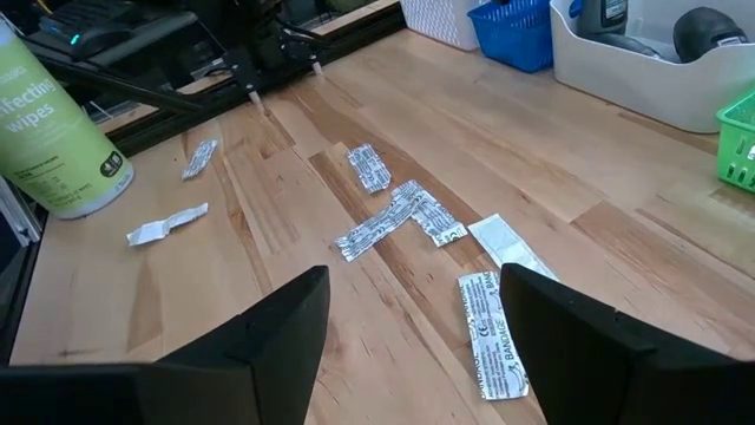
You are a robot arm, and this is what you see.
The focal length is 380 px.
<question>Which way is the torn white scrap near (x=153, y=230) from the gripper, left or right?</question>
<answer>left</answer>
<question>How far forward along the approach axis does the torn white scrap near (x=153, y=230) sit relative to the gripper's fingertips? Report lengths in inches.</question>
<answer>10.7</answer>
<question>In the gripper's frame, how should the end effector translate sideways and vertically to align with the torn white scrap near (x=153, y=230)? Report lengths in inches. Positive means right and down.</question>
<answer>(-10.0, 4.1)</answer>
